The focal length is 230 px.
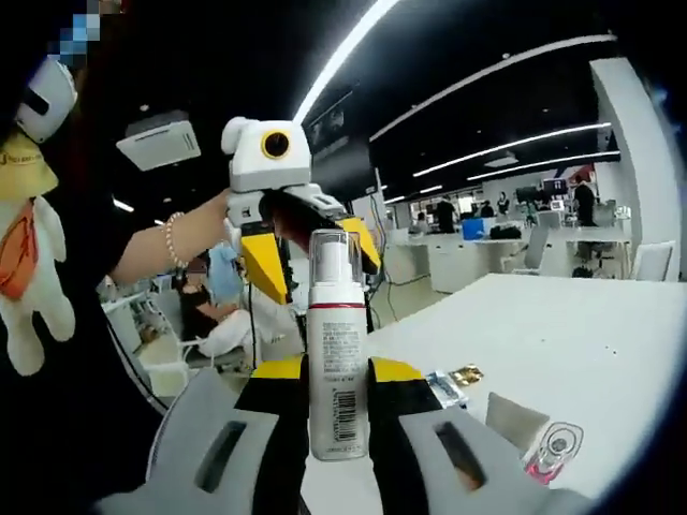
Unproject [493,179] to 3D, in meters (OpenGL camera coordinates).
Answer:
(3.911, 2.012, -4.586)

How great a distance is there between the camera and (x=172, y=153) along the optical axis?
6.890 ft

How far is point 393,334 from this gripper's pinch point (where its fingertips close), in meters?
0.594

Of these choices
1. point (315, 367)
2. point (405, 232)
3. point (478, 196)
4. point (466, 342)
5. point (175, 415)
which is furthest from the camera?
point (478, 196)

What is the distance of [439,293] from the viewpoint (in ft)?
9.779

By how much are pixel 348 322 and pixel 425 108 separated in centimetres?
375.3

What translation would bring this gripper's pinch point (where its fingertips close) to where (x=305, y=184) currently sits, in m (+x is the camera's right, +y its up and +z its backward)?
(-0.045, 0.129, -0.086)

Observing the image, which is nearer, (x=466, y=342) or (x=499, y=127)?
(x=466, y=342)

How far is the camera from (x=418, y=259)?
12.419ft

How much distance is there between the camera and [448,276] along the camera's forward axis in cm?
277.5

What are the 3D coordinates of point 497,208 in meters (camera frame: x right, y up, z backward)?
(3.864, 1.222, -4.508)

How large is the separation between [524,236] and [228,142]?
2.755m

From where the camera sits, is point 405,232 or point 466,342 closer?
point 466,342

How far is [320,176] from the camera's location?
0.784 meters

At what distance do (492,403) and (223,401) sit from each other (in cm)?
37.5

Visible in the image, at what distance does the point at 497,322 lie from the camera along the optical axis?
54.9cm

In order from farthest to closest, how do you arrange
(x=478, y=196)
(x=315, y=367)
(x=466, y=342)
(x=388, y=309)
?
1. (x=478, y=196)
2. (x=388, y=309)
3. (x=466, y=342)
4. (x=315, y=367)

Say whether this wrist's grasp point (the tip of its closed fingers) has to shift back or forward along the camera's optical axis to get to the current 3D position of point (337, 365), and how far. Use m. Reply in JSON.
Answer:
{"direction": "back", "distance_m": 0.030}

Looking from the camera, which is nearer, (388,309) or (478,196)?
(388,309)

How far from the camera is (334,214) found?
0.169 m

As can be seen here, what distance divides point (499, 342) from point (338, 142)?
764mm

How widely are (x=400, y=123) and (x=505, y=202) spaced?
3229mm

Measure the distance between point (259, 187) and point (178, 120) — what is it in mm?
2707

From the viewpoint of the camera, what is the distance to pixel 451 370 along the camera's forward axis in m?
0.417

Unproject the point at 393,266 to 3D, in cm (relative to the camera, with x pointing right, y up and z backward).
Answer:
(90.6, -14.0, -379.3)

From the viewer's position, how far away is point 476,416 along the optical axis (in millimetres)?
260

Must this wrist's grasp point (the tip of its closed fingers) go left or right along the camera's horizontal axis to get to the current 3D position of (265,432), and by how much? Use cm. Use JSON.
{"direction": "left", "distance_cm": 3.2}
